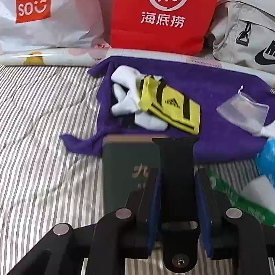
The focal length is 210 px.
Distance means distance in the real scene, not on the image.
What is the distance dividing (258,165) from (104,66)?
0.319 m

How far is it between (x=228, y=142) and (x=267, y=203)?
0.114 metres

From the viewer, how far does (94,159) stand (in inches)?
11.02

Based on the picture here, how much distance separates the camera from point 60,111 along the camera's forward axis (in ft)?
1.067

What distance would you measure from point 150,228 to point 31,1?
16.49 inches

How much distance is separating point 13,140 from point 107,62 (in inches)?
8.44

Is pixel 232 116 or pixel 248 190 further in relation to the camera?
pixel 232 116

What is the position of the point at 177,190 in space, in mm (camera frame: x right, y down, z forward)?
(22, 30, 112)

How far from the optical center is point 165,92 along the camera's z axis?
1.039ft

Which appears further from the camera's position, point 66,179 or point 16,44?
point 16,44

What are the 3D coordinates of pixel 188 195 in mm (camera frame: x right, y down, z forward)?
(27, 33, 109)

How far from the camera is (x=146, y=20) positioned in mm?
396

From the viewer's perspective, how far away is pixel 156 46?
17.62 inches

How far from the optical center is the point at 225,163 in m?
0.293

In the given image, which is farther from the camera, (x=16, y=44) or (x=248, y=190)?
(x=16, y=44)

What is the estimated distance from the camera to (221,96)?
1.254ft

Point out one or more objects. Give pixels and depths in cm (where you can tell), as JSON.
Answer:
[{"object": "dark green book", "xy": [127, 174], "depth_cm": 20.0}, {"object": "clear plastic pouch", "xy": [243, 111]}, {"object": "purple towel", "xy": [213, 98], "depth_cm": 37.8}, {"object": "striped bed", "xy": [13, 158], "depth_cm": 26.2}, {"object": "black strap", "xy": [176, 174], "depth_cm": 11.7}, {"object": "grey Nike bag", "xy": [263, 41], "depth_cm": 38.9}]

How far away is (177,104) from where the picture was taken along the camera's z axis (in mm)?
309
